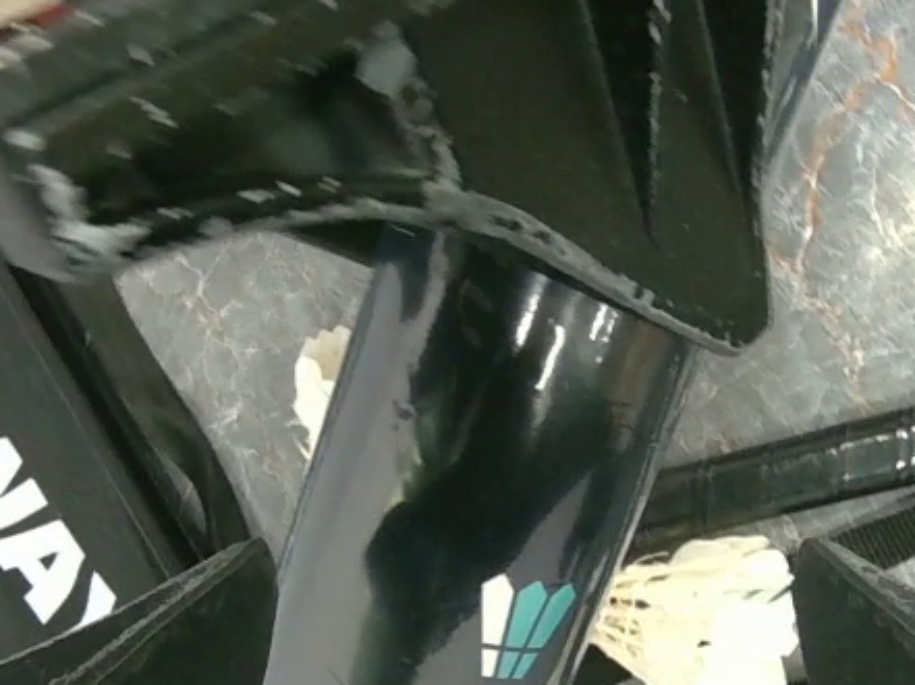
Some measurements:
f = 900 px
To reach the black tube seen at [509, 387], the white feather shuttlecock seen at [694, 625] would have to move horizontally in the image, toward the left.
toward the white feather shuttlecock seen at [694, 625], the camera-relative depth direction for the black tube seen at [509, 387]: farther
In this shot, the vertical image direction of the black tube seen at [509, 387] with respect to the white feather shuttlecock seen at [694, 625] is up.
